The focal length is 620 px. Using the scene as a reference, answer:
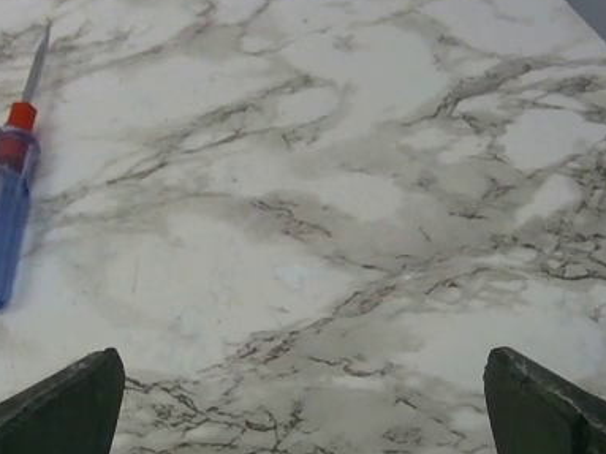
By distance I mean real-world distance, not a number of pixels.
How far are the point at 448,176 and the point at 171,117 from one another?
149 mm

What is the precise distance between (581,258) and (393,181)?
91mm

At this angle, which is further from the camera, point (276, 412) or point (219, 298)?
point (219, 298)

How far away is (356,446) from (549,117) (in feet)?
0.667

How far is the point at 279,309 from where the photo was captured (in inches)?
9.97

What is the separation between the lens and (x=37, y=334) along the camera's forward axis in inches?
9.94

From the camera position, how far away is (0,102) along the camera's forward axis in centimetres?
35.7

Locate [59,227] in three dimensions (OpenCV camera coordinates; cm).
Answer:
(-11.3, 0.0, 29.2)

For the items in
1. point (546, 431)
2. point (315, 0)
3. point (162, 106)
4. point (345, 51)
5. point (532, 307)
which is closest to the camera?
point (546, 431)

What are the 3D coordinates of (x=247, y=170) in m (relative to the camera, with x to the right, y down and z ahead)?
(-0.027, -0.027, 0.308)

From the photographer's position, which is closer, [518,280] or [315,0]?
[518,280]

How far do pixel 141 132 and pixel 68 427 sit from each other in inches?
9.23

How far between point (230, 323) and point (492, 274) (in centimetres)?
11.1

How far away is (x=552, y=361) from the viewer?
22.9 centimetres

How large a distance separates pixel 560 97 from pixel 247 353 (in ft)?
0.714

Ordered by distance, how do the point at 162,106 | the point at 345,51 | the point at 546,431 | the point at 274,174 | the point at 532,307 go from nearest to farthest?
the point at 546,431 < the point at 532,307 < the point at 274,174 < the point at 162,106 < the point at 345,51

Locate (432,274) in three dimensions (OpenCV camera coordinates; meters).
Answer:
(0.055, 0.020, 0.260)

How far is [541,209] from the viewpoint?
0.280m

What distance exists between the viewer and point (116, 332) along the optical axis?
25.1 cm

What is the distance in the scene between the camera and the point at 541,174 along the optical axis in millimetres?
294

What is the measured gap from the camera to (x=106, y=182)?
1.014 ft

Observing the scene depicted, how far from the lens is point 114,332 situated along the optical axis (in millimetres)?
251

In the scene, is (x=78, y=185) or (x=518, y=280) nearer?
(x=518, y=280)
